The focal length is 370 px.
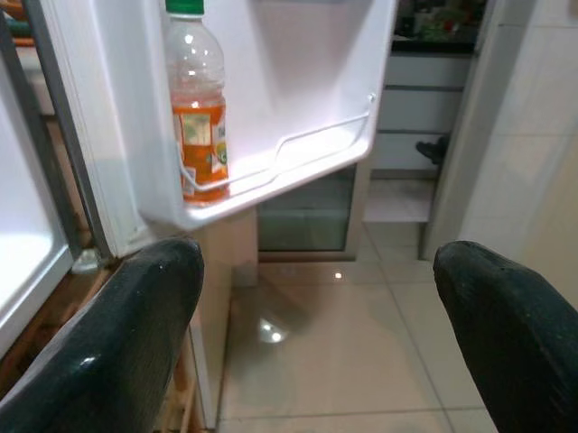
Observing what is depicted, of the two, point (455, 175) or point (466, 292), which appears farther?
point (455, 175)

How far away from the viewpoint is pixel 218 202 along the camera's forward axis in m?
0.37

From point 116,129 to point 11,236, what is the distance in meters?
0.15

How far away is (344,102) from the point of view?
508mm

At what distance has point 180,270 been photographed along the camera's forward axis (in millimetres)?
84

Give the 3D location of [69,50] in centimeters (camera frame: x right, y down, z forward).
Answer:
(-17.1, -12.7, 28.0)

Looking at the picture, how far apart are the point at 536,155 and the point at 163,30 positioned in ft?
3.53

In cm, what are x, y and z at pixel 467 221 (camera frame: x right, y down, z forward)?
(53.2, 1.8, 111.4)

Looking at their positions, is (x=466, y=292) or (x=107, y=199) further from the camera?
(x=107, y=199)

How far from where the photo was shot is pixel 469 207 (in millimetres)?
1089

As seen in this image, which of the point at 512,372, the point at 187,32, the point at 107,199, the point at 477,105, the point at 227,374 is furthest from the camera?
the point at 477,105

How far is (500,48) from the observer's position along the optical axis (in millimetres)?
954

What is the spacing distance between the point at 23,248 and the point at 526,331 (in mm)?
411

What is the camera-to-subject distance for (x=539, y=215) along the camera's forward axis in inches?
43.24

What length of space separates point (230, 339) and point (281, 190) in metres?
0.69

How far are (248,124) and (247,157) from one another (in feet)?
0.12

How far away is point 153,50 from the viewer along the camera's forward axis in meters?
0.27

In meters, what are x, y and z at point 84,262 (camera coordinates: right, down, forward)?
(-0.218, 0.049, 0.385)

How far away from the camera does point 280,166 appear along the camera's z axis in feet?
1.44

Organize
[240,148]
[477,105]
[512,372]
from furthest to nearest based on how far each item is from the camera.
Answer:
[477,105]
[240,148]
[512,372]

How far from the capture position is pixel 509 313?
0.219ft

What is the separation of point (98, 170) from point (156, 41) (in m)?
0.13

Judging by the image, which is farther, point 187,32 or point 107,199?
point 107,199
